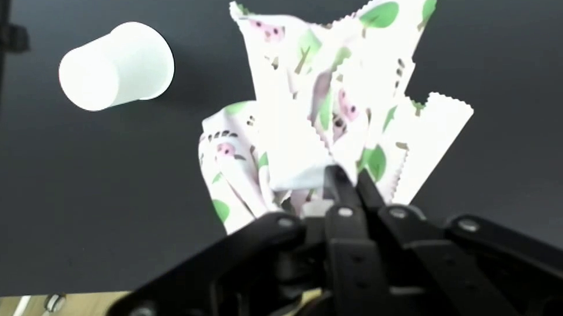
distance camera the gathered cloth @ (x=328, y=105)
0.172 m
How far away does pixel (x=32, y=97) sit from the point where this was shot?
0.541 m
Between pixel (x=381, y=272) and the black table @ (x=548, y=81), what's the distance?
0.458 m
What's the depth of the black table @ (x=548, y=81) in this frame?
0.457 m
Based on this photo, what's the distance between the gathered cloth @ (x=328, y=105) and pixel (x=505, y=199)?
0.426 m
